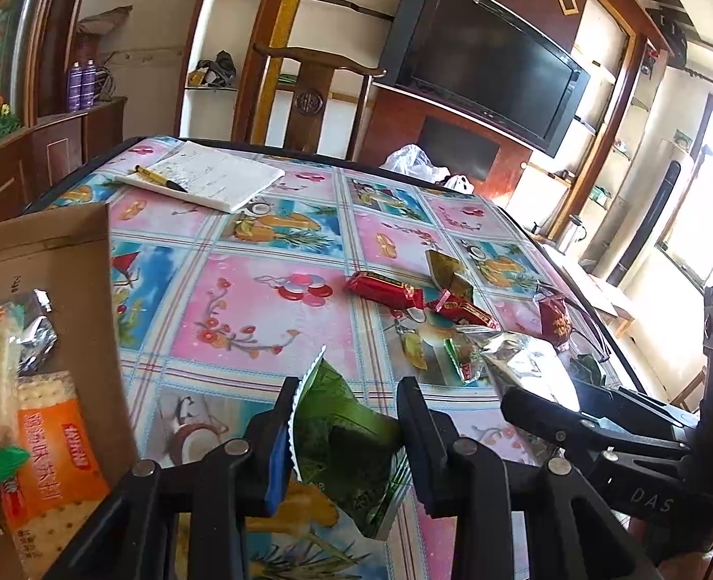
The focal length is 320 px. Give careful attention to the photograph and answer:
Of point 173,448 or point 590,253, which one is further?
point 590,253

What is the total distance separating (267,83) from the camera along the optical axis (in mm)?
1165

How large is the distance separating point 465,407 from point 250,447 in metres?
0.180

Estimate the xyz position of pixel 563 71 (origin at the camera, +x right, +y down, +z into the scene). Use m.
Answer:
(1.181, -1.262, 1.213)

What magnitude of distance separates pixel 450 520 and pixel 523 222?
90.65 inches

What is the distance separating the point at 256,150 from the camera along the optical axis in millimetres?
529

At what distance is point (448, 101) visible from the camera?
132.1 centimetres

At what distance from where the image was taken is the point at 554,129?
1.463 m

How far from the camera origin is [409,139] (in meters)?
1.525

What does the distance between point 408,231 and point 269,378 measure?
11.59 inches

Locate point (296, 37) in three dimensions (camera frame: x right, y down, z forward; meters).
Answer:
(-0.261, -1.142, 1.091)

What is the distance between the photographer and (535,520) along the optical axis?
0.184 ft

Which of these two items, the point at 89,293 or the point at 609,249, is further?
the point at 609,249

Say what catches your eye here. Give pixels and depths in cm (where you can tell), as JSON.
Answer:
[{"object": "cardboard box", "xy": [31, 265]}, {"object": "patterned tablecloth", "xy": [250, 286], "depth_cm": 24.9}, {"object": "orange-labelled pack", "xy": [57, 462]}, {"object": "green snack packet", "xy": [348, 447], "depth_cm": 9.6}]

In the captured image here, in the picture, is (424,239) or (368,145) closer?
(424,239)

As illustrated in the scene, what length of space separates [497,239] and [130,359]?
1.669ft

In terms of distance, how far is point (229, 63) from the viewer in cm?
107.4

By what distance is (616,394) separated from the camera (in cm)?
14.6
